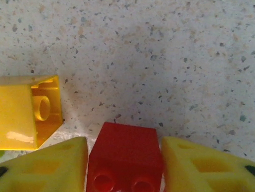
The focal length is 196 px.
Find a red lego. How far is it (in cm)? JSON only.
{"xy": [125, 145], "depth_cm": 9.2}
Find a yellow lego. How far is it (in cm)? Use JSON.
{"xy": [5, 112], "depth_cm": 8.9}
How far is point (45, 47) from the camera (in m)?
0.116
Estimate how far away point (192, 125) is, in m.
0.114
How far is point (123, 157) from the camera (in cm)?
8.2
